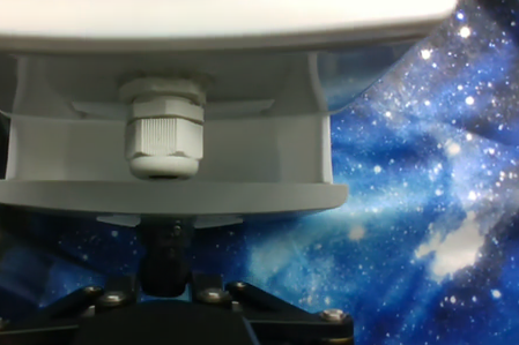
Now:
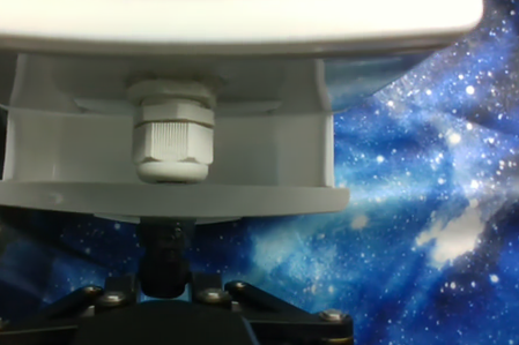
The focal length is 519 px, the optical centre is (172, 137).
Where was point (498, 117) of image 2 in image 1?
[499, 127]
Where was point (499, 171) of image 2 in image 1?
[499, 182]
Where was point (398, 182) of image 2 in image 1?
[395, 193]
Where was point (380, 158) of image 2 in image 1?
[378, 168]
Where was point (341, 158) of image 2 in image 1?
[338, 168]
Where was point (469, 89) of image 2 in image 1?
[469, 100]
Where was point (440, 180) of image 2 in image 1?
[438, 191]
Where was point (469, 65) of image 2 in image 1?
[469, 76]
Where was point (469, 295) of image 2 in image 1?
[470, 310]
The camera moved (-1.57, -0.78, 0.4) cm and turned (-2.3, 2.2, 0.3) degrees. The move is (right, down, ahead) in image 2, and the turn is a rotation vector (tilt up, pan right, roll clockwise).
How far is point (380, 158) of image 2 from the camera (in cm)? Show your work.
Match in image 1: (378, 168)
Lens distortion: small
Without the rotation = (378, 168) rotated by (2.3, -2.2, -0.3) degrees = (355, 146)
Parallax in x = 355 - 380 = -25 px
Pixels from centre = 355 - 172 = 183 px
Depth = (focal length * move right - pixels from centre * move ahead) / parallax = (519 * (-1.57) - 183 * 0.4) / (-25) = (-814.83 - 73.2) / (-25) = -888.03 / (-25) = 35.5 cm
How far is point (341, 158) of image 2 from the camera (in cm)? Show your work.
Match in image 1: (338, 168)
Lens distortion: small
Without the rotation = (338, 168) rotated by (2.3, -2.2, -0.3) degrees = (316, 146)
Parallax in x = 316 - 341 = -25 px
Pixels from centre = 316 - 172 = 144 px
Depth = (focal length * move right - pixels from centre * move ahead) / parallax = (519 * (-1.57) - 144 * 0.4) / (-25) = (-814.83 - 57.6) / (-25) = -872.43 / (-25) = 34.9 cm
